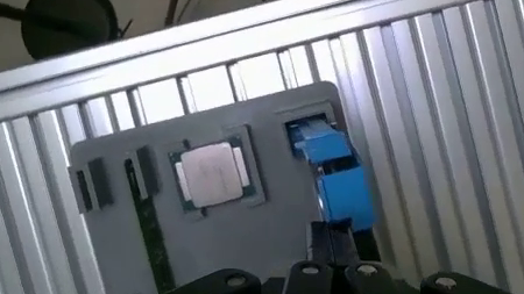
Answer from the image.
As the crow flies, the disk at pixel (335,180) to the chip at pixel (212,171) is 6 inches.
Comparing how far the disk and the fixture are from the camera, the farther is the fixture.
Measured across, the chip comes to 2 inches.
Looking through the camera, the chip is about 13 inches away.
